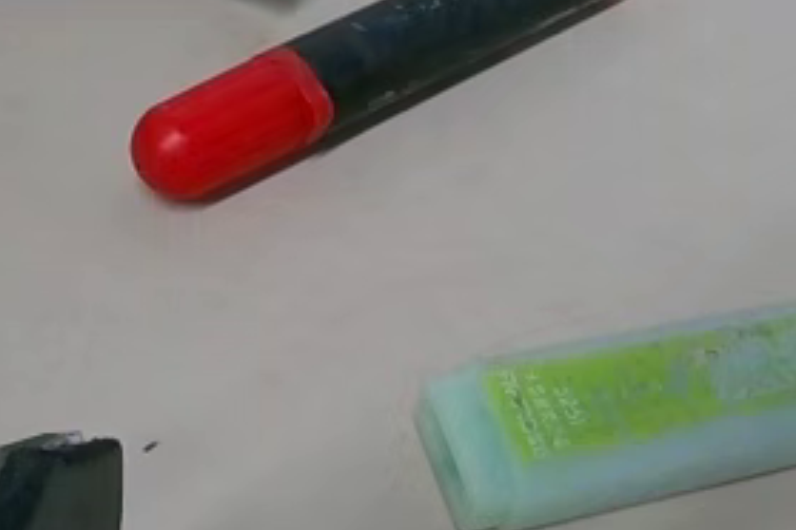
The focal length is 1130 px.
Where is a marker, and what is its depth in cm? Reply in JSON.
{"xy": [323, 84], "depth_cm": 19.9}
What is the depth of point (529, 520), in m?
0.16
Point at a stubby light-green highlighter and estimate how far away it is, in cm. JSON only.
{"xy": [592, 425], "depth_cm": 16.9}
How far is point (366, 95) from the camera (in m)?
0.21
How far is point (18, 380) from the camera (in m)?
0.17
